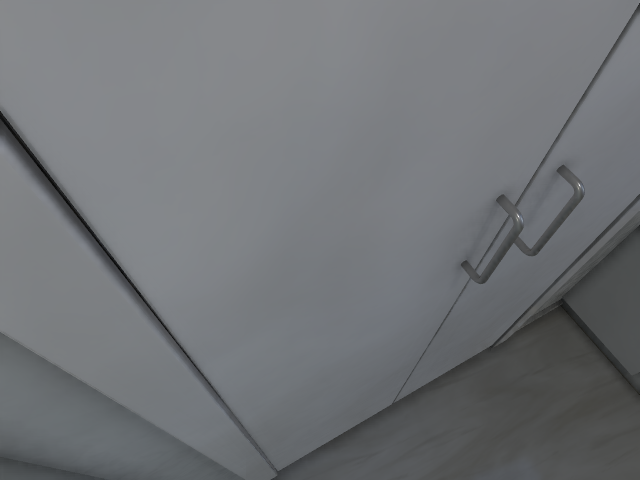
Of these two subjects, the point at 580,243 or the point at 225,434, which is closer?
the point at 225,434

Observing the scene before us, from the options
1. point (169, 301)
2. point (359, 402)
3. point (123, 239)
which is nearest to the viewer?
point (123, 239)

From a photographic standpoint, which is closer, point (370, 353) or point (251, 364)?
point (251, 364)

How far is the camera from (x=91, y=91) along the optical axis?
17.4cm

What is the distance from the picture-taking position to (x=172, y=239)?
10.48 inches

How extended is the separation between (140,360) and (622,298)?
139.2cm

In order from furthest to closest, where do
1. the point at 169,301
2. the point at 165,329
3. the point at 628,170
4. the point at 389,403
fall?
1. the point at 389,403
2. the point at 628,170
3. the point at 165,329
4. the point at 169,301

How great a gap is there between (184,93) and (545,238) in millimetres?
496

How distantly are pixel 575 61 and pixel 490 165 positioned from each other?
10.1 cm

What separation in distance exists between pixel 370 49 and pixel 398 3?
0.078 feet

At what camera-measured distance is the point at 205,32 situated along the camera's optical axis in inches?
7.01

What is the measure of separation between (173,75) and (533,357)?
157.8 centimetres

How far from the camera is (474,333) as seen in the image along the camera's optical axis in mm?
1112

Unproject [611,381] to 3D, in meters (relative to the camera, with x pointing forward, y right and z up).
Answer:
(1.457, 0.925, -0.449)

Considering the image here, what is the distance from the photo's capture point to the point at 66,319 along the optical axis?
0.265 m

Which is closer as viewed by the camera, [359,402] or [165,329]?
[165,329]

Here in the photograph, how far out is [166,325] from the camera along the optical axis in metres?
0.342

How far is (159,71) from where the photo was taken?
0.181 metres

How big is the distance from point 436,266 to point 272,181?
335 mm

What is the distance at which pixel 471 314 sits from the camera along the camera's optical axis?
0.903 meters

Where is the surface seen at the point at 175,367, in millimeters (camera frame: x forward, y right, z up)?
(391, -123, -109)

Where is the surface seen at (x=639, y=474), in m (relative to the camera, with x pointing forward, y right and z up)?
(1.319, 0.917, -0.673)

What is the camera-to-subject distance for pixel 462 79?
285 millimetres
